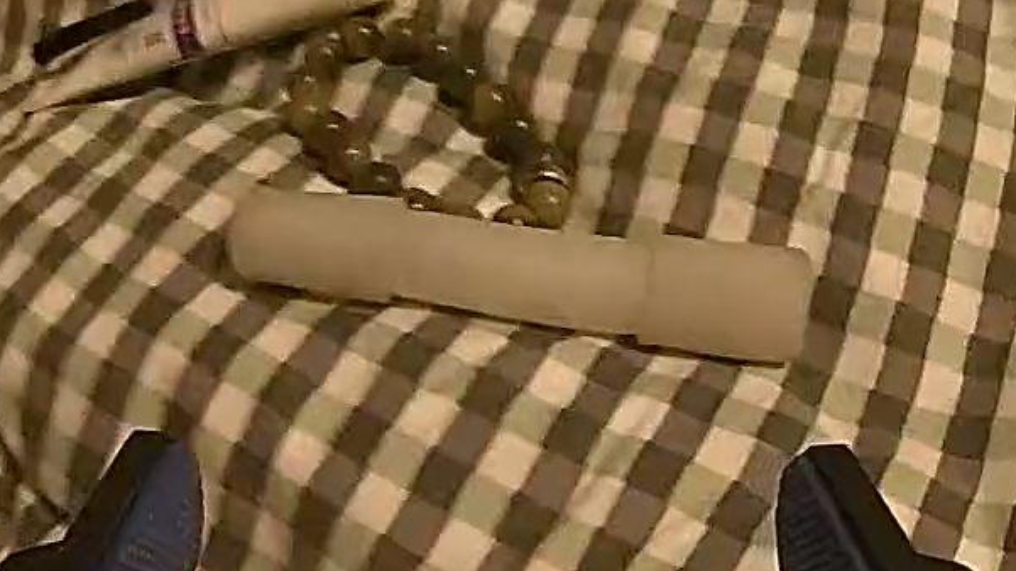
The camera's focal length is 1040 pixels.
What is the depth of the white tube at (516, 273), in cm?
22.0
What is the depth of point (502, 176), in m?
0.255
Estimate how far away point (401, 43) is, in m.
0.277
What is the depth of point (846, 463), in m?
0.105
